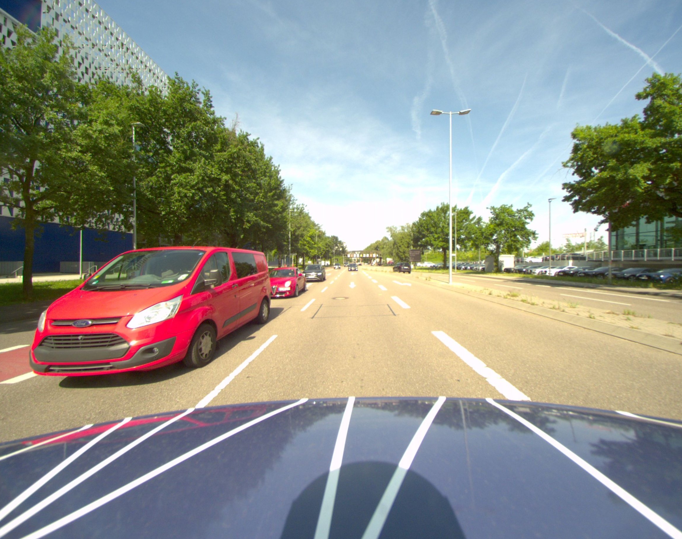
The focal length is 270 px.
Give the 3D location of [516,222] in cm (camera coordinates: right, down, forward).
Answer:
(2032, -545, 3001)

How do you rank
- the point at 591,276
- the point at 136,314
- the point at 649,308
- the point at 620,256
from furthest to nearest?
the point at 620,256 > the point at 591,276 > the point at 649,308 > the point at 136,314

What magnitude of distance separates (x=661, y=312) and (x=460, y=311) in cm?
678

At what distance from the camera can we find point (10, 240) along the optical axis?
23057 mm

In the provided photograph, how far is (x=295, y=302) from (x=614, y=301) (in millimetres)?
13774

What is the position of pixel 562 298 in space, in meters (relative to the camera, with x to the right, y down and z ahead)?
(9.92, 1.30, 11.60)

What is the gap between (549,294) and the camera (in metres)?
13.0

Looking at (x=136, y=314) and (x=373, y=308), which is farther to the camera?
(x=373, y=308)

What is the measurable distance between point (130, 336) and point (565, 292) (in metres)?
19.0

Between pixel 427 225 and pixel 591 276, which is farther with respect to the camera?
pixel 427 225

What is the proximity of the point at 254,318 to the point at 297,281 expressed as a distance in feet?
21.9

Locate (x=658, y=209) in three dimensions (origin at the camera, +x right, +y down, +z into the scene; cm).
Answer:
(1900, -358, 1513)

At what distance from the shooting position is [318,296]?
13.8m

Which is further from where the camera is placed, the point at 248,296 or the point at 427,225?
the point at 427,225

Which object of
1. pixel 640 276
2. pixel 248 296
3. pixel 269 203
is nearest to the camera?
pixel 248 296

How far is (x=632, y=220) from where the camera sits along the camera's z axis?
16440 mm

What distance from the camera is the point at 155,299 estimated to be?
3.91m

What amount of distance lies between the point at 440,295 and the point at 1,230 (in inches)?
1320

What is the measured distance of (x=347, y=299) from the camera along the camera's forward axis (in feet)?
40.3

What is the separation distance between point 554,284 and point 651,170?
966cm

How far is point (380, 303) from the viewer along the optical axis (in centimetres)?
1107

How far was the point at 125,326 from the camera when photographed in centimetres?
342

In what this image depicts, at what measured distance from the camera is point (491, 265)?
40.0 m
